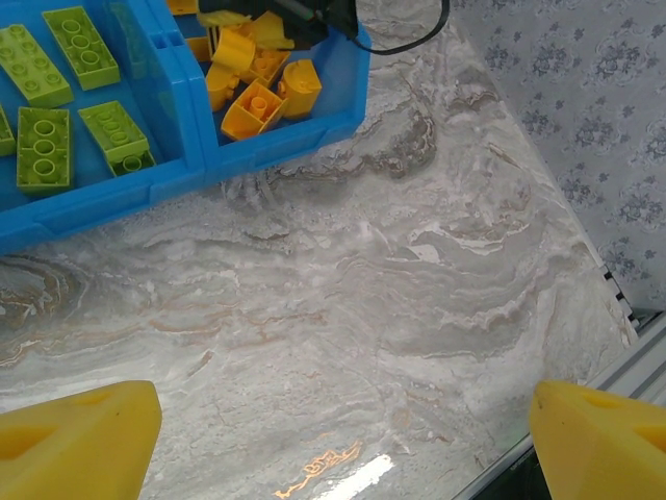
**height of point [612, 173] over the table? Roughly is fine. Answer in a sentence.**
Point [612, 173] is 26 mm above the table.

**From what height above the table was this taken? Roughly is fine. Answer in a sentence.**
The lens's height over the table is 339 mm.

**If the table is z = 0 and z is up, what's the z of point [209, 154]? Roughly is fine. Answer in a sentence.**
Measured up from the table, point [209, 154] is at 63 mm.

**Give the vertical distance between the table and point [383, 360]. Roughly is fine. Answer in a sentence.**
Point [383, 360] is 0 mm above the table.

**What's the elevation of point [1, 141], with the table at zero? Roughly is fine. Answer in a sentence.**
Point [1, 141] is 24 mm above the table.

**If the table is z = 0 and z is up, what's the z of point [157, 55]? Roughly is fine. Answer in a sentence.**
Measured up from the table, point [157, 55] is at 111 mm.

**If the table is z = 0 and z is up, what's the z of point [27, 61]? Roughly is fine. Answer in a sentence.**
Relative to the table, the height of point [27, 61] is 22 mm.

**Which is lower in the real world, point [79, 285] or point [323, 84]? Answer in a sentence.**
Of point [79, 285] and point [323, 84], point [79, 285] is lower.

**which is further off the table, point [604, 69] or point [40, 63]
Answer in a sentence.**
Of point [604, 69] and point [40, 63], point [604, 69] is higher.

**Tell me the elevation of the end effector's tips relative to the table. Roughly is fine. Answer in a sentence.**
The fingertips are 247 mm off the table.

